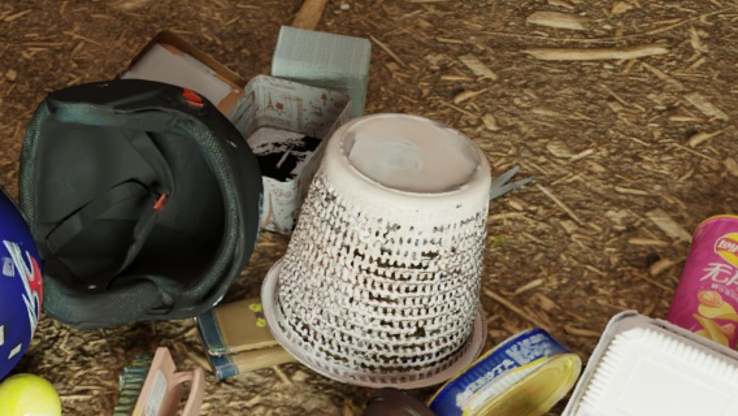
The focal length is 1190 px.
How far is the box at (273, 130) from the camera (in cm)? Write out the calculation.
Endpoints: (120, 75), (368, 75)
Real span ≈ 28.0 cm
Span in pixels = 368 - 120 = 248 px
Distance from the camera = focal length × real span / span in pixels = 1190 × 28.0 / 248 = 134.4 cm
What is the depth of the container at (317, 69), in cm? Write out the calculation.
Endpoints: (271, 63), (368, 79)
Real span ≈ 11.8 cm
Span in pixels = √((368 - 271)² + (79 - 63)²) = 98 px
Distance from the camera = focal length × real span / span in pixels = 1190 × 11.8 / 98 = 143.3 cm
